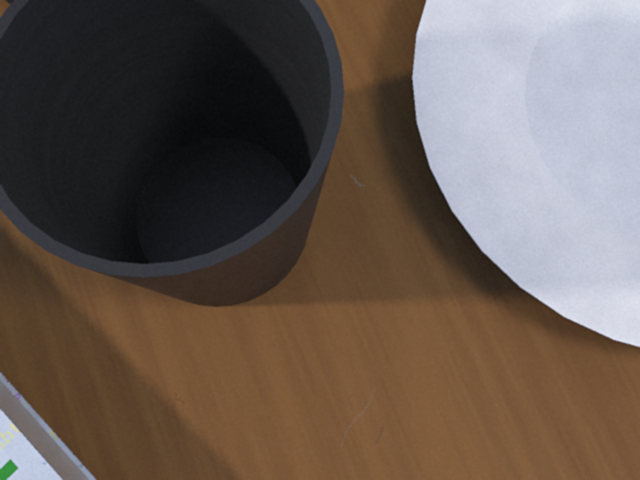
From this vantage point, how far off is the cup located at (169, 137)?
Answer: That's 29.8 centimetres.
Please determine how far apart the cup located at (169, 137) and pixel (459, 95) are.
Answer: roughly 9.8 centimetres
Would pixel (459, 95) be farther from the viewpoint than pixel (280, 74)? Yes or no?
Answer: yes
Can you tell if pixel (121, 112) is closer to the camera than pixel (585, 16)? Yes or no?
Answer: yes
